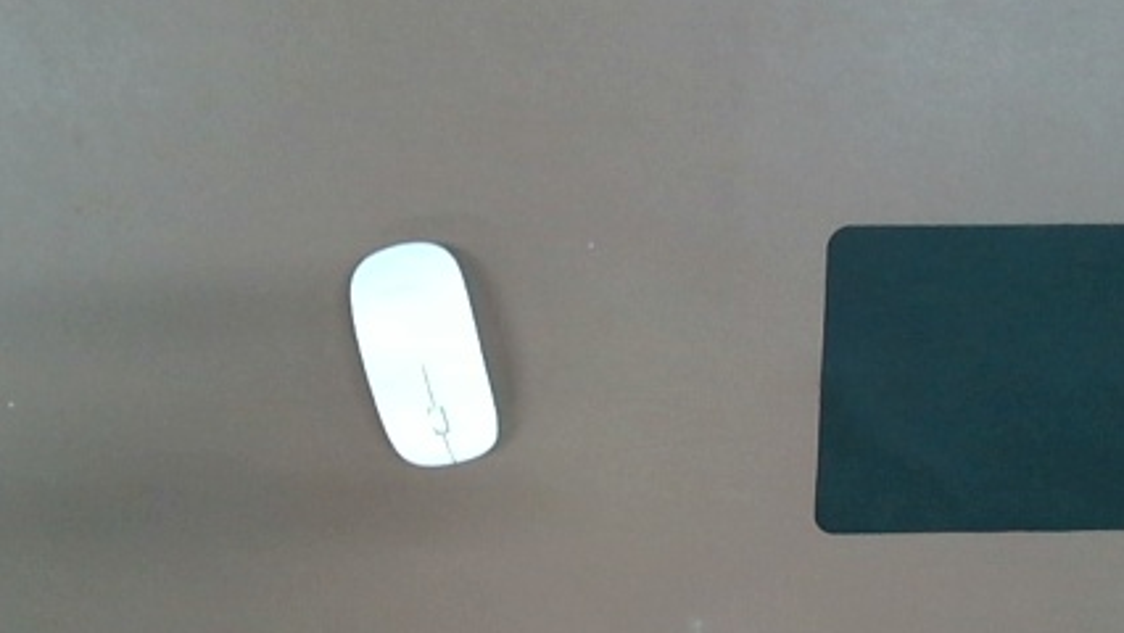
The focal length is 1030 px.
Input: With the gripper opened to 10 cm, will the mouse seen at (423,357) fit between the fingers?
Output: Yes
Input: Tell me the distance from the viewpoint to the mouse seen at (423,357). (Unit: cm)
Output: 50.2
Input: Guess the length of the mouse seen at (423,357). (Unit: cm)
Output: 11.2
